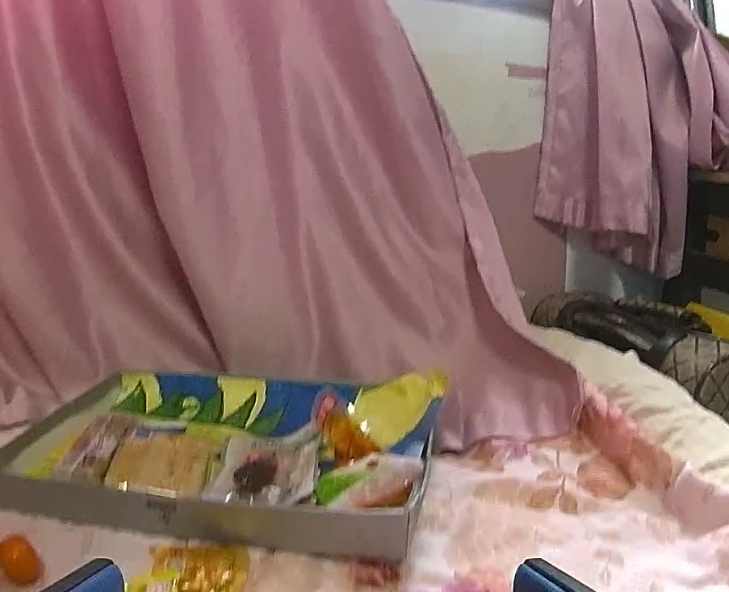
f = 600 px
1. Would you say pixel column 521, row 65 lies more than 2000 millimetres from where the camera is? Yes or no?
No.
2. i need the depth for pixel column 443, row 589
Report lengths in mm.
332 millimetres.
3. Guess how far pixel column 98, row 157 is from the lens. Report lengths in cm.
63.1 centimetres.
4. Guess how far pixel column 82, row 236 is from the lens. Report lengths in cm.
63.4 centimetres.
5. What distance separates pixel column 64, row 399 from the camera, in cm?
63.0 centimetres.
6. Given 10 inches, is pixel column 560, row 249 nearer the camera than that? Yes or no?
No.
